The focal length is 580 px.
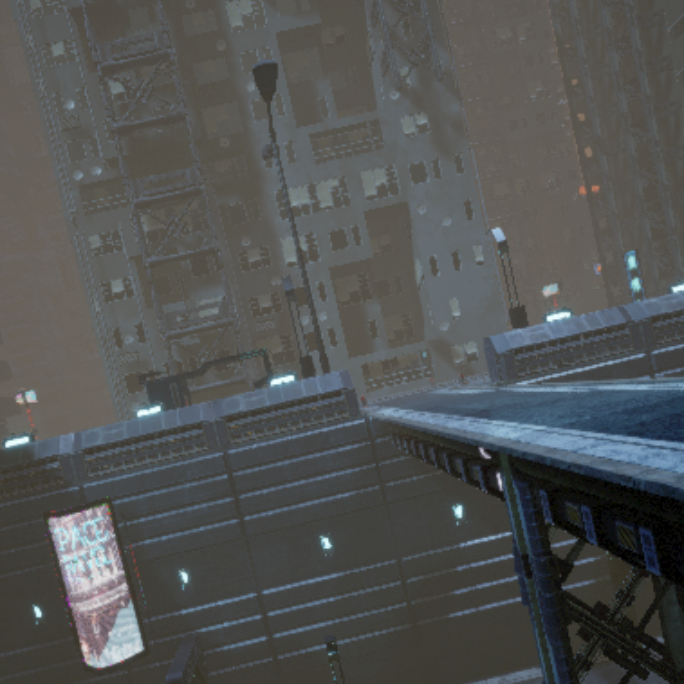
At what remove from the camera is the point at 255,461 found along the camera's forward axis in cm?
2292

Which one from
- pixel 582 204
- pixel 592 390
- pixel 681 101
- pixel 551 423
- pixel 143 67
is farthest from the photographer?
pixel 582 204

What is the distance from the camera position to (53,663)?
2153 centimetres

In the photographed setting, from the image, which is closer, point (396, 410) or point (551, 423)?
point (551, 423)

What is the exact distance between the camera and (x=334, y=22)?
147ft

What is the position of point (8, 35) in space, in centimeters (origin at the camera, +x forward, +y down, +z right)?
(7091, -3495, -3903)

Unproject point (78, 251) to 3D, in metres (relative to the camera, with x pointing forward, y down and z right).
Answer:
(37.37, -5.55, -17.00)

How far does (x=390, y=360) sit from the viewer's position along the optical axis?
3930 cm

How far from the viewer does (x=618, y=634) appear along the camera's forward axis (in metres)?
10.1

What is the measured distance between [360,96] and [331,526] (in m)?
32.8

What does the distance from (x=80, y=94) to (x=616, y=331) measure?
34.4m

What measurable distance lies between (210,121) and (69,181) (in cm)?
962

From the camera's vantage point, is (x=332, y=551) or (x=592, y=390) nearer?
(x=592, y=390)

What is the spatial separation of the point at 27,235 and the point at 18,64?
18762 mm

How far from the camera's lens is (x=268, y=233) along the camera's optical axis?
126ft

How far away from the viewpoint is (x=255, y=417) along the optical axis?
924 inches

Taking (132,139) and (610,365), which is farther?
(132,139)

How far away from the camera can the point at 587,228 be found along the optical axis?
66.9 meters

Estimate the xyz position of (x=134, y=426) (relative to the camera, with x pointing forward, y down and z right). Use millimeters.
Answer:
(23308, 3617, -8678)

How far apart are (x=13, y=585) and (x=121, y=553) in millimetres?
4751

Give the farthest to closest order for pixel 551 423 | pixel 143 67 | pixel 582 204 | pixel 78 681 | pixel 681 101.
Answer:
pixel 582 204, pixel 681 101, pixel 143 67, pixel 78 681, pixel 551 423

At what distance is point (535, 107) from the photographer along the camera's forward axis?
6593cm

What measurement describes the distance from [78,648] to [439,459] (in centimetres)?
1684
